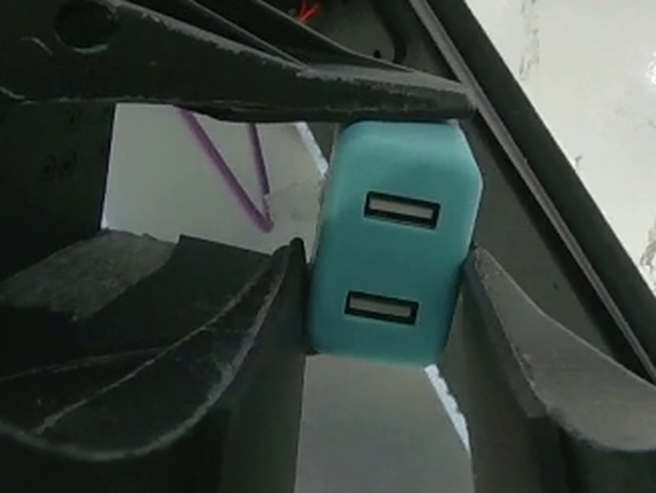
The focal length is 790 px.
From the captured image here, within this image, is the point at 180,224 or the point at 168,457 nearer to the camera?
the point at 168,457

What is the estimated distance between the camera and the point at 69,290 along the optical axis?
6.28 inches

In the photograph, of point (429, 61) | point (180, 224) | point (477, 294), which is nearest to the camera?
point (477, 294)

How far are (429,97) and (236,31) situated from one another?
38 mm

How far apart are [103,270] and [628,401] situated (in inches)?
4.74

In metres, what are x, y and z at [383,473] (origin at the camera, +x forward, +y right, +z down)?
(0.531, 0.037, 0.147)

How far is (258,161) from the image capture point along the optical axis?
55.9cm

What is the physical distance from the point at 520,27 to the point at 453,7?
1.84 inches

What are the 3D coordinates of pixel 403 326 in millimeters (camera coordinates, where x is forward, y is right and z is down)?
(140, 13, 14)

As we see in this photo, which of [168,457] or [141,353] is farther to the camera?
[141,353]

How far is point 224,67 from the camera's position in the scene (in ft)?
0.42

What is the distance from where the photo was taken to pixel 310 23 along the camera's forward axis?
0.46 meters

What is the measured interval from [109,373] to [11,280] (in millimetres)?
39

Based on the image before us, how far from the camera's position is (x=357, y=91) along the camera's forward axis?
0.14m

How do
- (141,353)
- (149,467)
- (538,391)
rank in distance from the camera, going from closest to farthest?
(149,467) → (538,391) → (141,353)

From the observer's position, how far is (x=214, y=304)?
160mm

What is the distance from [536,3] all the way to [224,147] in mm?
296

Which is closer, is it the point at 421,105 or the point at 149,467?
the point at 149,467

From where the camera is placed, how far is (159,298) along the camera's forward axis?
0.16 metres

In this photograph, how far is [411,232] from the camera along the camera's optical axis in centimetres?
13.4

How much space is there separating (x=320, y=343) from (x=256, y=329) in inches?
1.50

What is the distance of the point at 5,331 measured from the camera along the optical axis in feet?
0.47

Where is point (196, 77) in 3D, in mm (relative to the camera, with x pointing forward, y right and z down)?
(126, -21, -27)
